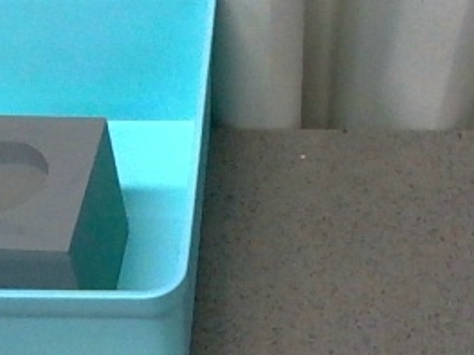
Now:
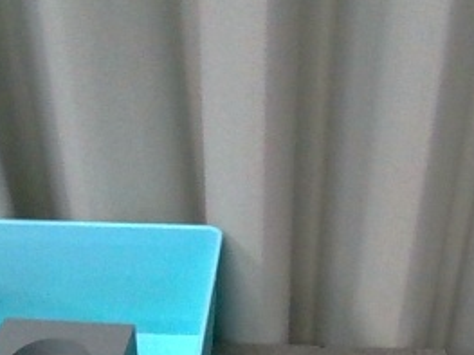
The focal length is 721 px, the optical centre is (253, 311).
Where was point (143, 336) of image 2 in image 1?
[118, 125]
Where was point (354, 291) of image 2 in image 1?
[387, 55]
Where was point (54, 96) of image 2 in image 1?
out of view
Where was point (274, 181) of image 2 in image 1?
out of view
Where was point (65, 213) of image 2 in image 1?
out of view
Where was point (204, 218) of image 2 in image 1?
out of view
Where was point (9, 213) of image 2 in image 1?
out of view
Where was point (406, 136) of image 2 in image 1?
out of view
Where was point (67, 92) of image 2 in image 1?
out of view
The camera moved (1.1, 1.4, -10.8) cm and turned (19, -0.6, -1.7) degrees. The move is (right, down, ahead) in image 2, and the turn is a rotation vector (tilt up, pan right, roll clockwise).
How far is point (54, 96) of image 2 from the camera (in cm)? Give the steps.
In image 1: out of view, so can't triangulate
Depth by eye ≈ 51.7 cm
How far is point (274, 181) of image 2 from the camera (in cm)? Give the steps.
In image 1: out of view, so can't triangulate
Depth by eye ≈ 52.9 cm
